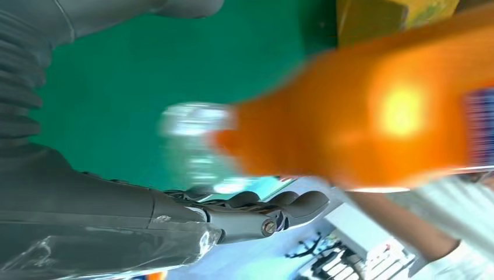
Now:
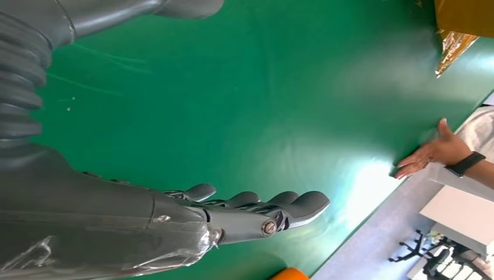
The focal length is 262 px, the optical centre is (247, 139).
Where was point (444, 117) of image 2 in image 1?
hidden
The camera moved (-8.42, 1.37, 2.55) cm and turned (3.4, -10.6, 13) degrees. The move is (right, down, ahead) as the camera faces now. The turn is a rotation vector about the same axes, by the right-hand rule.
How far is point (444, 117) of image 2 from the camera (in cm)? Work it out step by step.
Same point in image 1: hidden, so can't triangulate
Depth by eye ≈ 45.1 cm
